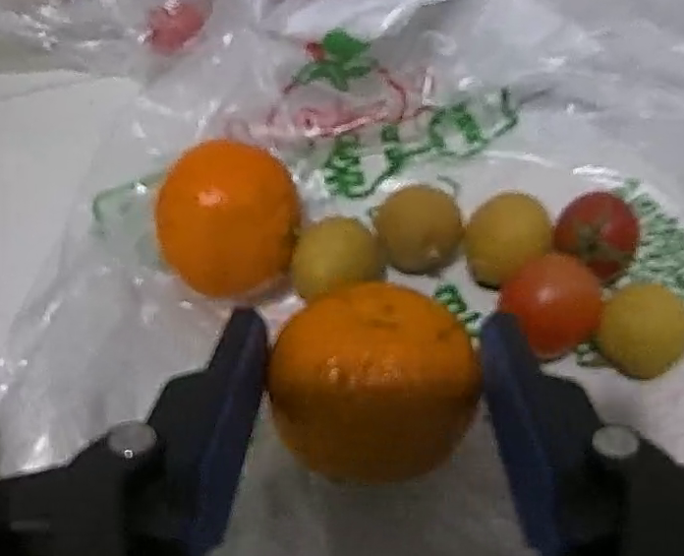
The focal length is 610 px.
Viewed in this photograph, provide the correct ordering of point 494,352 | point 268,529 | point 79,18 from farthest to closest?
point 79,18 → point 268,529 → point 494,352

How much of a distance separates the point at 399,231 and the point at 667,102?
0.381ft

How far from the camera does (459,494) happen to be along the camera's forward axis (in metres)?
0.14

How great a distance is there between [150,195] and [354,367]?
117 millimetres

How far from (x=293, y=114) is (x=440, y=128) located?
55mm

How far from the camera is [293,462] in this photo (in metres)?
0.15

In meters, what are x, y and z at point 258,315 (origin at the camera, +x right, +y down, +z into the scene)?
(-0.016, 0.008, 0.119)

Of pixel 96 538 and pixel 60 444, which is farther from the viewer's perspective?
pixel 60 444

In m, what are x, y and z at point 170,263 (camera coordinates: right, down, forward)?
(-0.047, -0.003, 0.162)

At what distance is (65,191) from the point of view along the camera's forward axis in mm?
226

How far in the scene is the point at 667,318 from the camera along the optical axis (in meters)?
0.14

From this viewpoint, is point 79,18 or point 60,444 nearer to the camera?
point 60,444

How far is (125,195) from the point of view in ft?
0.66

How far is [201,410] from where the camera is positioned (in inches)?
3.65

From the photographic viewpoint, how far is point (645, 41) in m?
0.19

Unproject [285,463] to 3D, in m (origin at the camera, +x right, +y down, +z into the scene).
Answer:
(-0.015, 0.048, 0.149)

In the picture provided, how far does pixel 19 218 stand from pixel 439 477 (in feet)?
0.61

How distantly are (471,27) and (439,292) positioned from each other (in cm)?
9.7

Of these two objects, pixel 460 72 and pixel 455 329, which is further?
pixel 460 72

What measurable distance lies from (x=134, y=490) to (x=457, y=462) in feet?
0.29

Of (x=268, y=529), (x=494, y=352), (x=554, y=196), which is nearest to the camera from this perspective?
(x=494, y=352)

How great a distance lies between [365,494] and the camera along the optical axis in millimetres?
142

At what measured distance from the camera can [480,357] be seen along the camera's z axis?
11.9 cm
